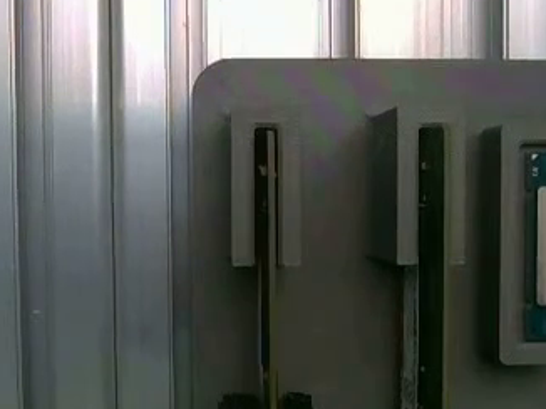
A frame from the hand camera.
1. How much distance lies between point 139,39 and point 15,0, point to point?
(A) 6.5 cm (B) 3.4 cm
(B) 3.4 cm
2. What is the depth value of point 15,0?
(A) 7.1 cm (B) 16.7 cm (C) 10.9 cm (D) 25.5 cm
(B) 16.7 cm
3. Now find how far point 434,203 is from point 350,173.
(A) 2.9 cm (B) 1.7 cm
(A) 2.9 cm
4. In three-dimensional space, how far apart are point 312,56 and point 59,4?
(A) 6.7 cm (B) 4.7 cm
(A) 6.7 cm
5. Guess how far point 350,173 is from the lens.
(A) 4.2 cm (B) 16.9 cm (C) 33.8 cm (D) 8.5 cm
(B) 16.9 cm
